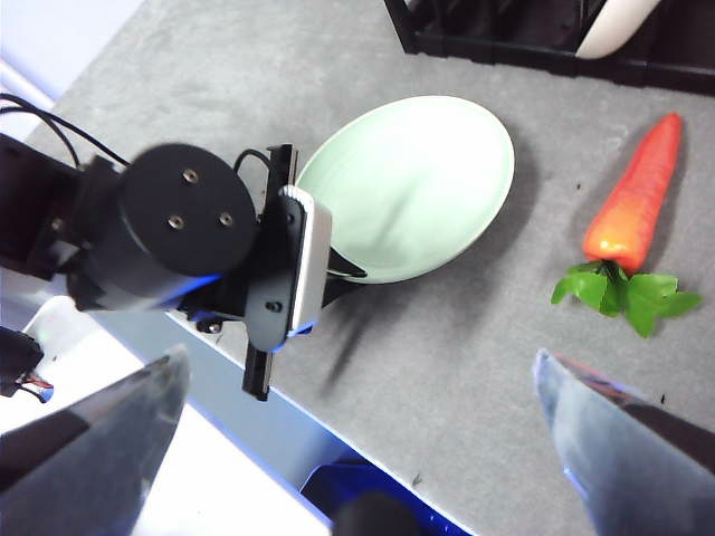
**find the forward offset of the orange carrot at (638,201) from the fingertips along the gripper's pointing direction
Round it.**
21 centimeters

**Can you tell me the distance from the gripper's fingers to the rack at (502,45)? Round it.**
41 centimeters

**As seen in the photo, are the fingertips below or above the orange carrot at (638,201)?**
Below

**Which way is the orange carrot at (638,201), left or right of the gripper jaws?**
Right

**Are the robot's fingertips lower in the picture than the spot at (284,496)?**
No

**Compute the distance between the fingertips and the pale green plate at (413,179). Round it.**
34 centimeters

